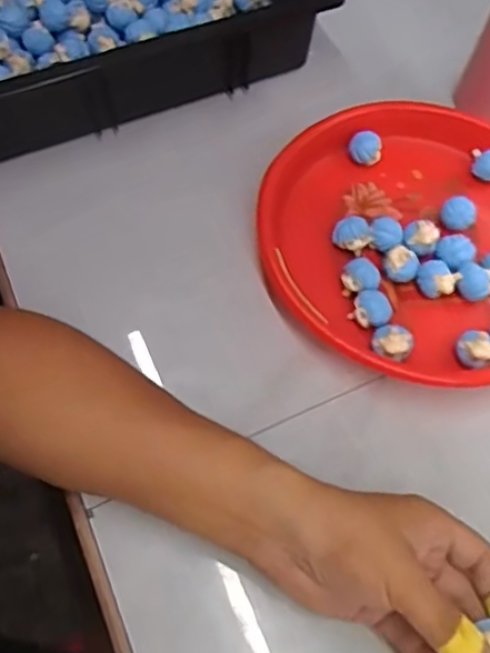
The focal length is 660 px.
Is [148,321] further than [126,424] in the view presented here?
Yes

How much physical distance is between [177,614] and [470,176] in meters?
0.409

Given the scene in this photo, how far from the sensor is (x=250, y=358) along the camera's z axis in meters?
0.495

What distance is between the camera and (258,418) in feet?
1.569

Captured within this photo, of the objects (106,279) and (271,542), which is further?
(106,279)

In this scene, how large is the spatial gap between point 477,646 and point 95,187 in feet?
1.405

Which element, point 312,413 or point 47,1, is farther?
point 47,1

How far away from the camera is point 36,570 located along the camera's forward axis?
1101mm

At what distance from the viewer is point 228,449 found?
39.7 cm

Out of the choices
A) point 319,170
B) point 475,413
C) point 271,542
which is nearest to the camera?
point 271,542

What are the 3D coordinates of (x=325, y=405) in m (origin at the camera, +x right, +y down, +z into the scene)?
(0.056, 0.054, 0.483)

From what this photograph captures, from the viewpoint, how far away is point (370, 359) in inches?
18.74

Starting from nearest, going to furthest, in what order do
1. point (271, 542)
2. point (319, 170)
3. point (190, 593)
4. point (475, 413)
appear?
1. point (271, 542)
2. point (190, 593)
3. point (475, 413)
4. point (319, 170)

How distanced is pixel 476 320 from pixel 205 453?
242 millimetres

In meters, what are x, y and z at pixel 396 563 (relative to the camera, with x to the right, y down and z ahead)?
(0.077, 0.119, 0.358)

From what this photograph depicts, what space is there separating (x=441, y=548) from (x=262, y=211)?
0.864 ft

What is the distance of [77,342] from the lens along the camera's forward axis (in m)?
0.428

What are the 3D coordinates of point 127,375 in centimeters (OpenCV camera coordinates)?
(-7.6, 3.0, 42.8)

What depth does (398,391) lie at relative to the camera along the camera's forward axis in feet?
1.596

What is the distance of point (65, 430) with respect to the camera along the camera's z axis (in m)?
0.398

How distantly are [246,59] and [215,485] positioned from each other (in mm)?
368

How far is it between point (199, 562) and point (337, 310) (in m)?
0.203

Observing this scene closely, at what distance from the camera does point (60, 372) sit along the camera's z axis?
1.331 ft
